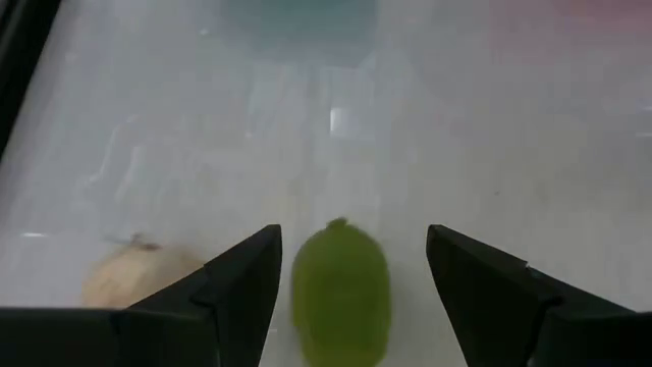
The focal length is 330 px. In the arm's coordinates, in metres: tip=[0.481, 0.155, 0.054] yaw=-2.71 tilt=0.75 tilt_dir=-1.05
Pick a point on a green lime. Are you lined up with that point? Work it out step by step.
Green lime: pixel (341, 297)
Going straight down, the gripper lands at: (359, 264)
Offset right in the image ~ -0.007 m
Offset up in the image ~ -0.013 m
Image right, in the arm's axes = (cos(yaw), sin(yaw)) = (cos(-2.71), sin(-2.71)) = (-0.908, -0.418)
Image up, in the arm's axes = (-sin(yaw), cos(yaw)) = (0.418, -0.908)
Move = offset right * image right + offset up * image up = -0.007 * (-0.908, -0.418) + (-0.013) * (0.418, -0.908) = (0.001, 0.015) m
Goal = tip + move = (0.481, 0.155) + (0.001, 0.015) = (0.482, 0.170) m
Length of the move = sqrt(0.001**2 + 0.015**2) = 0.015 m
Lined up (within 0.02 m)? 0.015 < 0.02, so yes
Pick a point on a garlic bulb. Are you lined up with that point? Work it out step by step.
Garlic bulb: pixel (120, 282)
Going straight down, the gripper lands at: (359, 264)
Offset right in the image ~ -0.084 m
Offset up in the image ~ -0.011 m
Image right, in the arm's axes = (cos(yaw), sin(yaw)) = (cos(-2.71), sin(-2.71)) = (-0.908, -0.418)
Image up, in the arm's axes = (-sin(yaw), cos(yaw)) = (0.418, -0.908)
Move = offset right * image right + offset up * image up = -0.084 * (-0.908, -0.418) + (-0.011) * (0.418, -0.908) = (0.072, 0.045) m
Goal = tip + move = (0.481, 0.155) + (0.072, 0.045) = (0.553, 0.200) m
Length of the move = sqrt(0.072**2 + 0.045**2) = 0.085 m
Lined up (within 0.02 m)? 0.085 >= 0.02, so no
